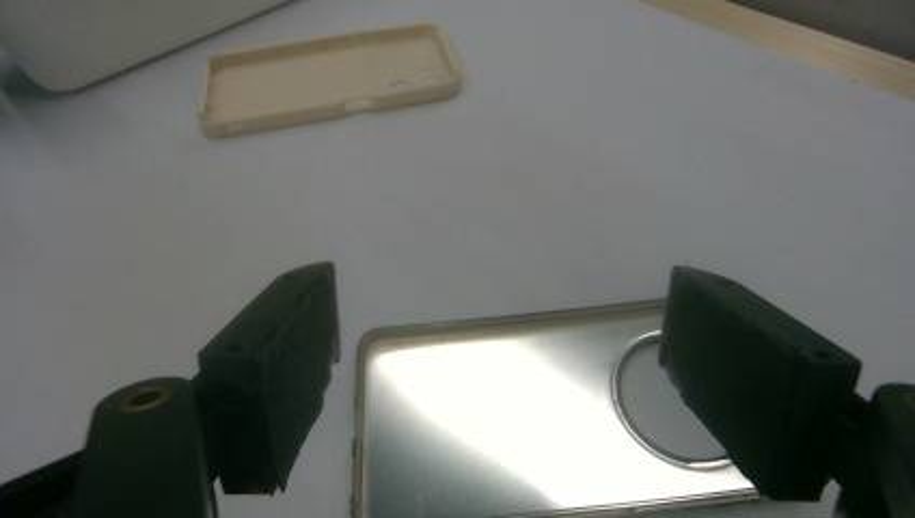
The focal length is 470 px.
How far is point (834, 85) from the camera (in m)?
0.311
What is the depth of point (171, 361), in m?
0.203
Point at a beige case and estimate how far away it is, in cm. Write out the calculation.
Pixel: (307, 80)
Edge pixels: (203, 99), (454, 57)
Size in pixels = sqrt((454 - 203)^2 + (99 - 57)^2) = 254 px
Physical size ≈ 17.0 cm
Distance = focal length * physical size / size in pixels = 470 * 17.0 / 254 = 31.5 cm
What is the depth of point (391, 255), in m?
0.235
